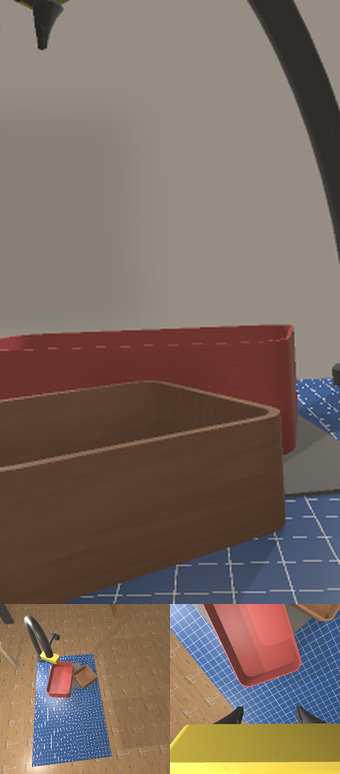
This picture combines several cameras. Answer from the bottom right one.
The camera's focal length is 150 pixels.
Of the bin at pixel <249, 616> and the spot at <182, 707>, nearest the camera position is the bin at pixel <249, 616>.
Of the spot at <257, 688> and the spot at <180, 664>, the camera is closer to the spot at <257, 688>.
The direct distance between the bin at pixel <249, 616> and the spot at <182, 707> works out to 155.4cm.
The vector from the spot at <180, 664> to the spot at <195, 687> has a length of 26.1cm.
